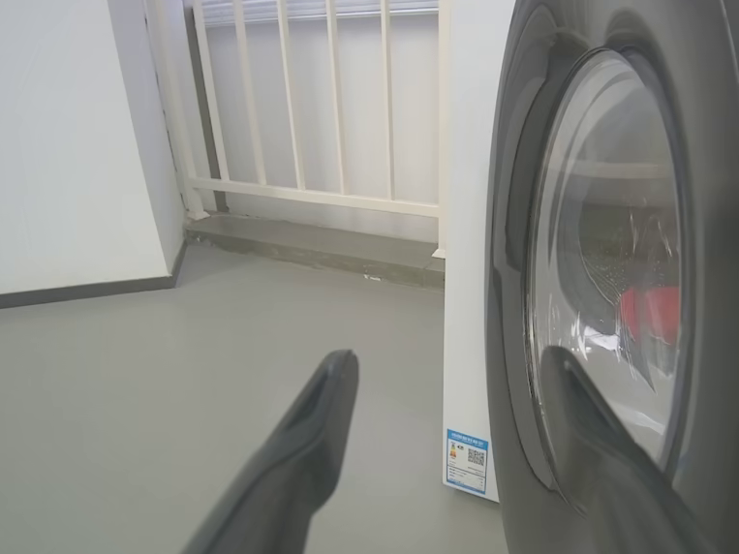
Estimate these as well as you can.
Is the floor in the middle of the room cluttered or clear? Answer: The grey floor is clear, with nothing lying on it.
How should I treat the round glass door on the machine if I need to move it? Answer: Gently, by its rim.
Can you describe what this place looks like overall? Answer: It looks like a plain room or balcony with a smooth grey floor, white walls and a pale railing at the back. A front-loading washing machine with a round clear door stands on the right, and something red can be seen through the glass. Two dark gripper fingers reach in from the bottom of the view.
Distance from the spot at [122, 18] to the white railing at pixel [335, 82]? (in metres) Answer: around 0.62 m
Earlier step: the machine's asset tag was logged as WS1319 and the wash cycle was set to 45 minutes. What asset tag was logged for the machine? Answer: WS1319
